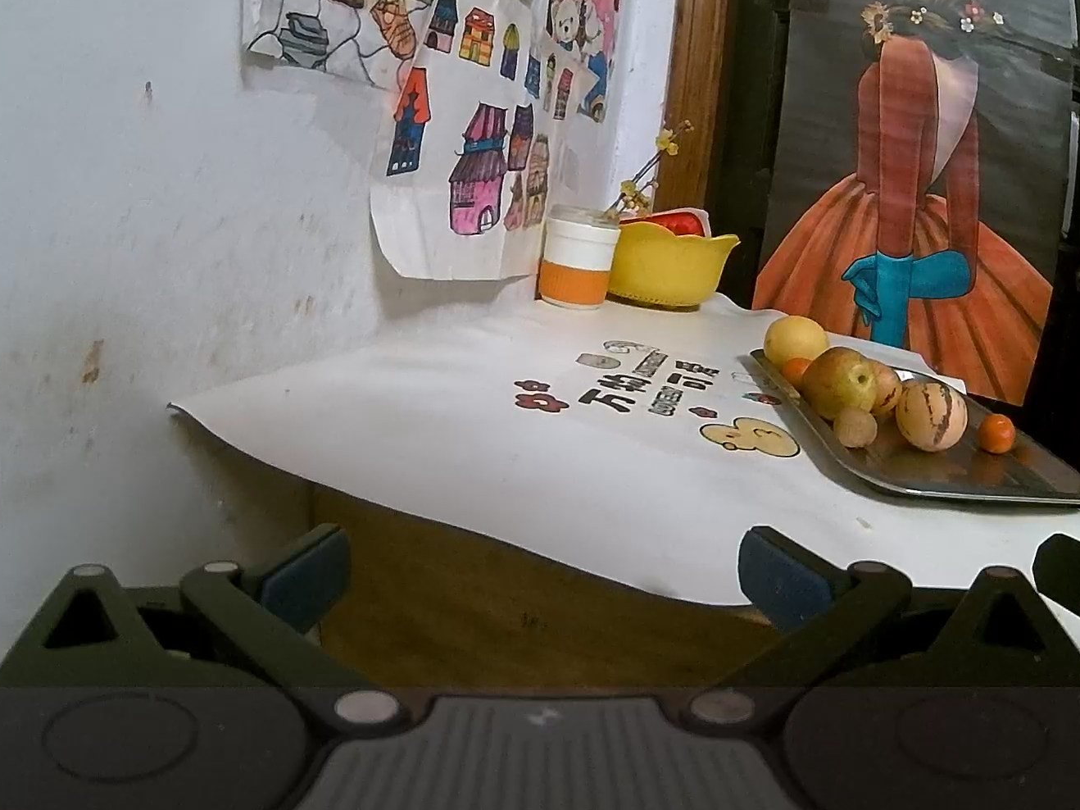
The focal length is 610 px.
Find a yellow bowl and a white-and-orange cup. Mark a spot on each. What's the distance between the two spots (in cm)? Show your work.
Yellow bowl: pixel (660, 267), depth ≈ 71.6 cm
White-and-orange cup: pixel (578, 238), depth ≈ 65.5 cm
Difference in the image plane ≈ 10.4 cm
Depth difference = 71.6 - 65.5 = 6.1 cm
Total distance = √(difference in the image plane² + depth difference²) = √(10.4² + 6.1²) = 12.1 cm
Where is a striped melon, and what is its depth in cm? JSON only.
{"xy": [932, 411], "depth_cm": 33.8}
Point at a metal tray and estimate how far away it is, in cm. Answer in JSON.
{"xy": [1028, 475], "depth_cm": 31.9}
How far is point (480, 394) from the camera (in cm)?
35.5
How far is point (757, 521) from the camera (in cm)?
24.2
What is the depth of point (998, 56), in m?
0.789
